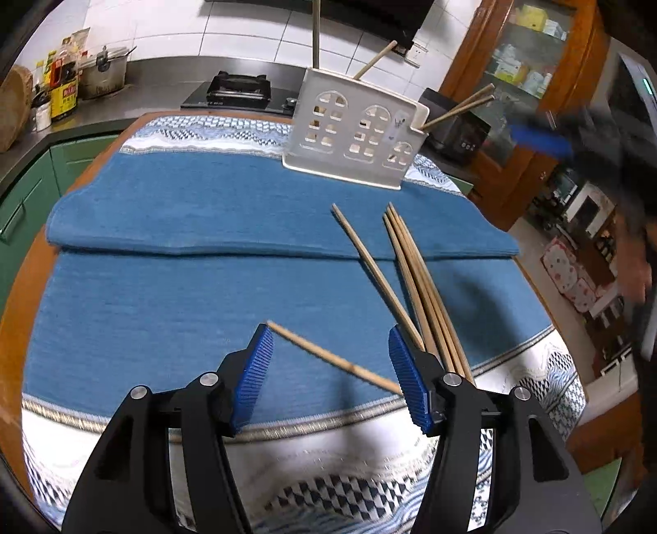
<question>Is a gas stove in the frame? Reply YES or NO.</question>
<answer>YES</answer>
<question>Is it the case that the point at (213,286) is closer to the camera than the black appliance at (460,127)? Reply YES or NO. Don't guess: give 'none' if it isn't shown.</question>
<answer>YES</answer>
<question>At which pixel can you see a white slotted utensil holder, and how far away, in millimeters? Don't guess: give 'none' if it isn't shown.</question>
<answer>(353,136), 300mm</answer>
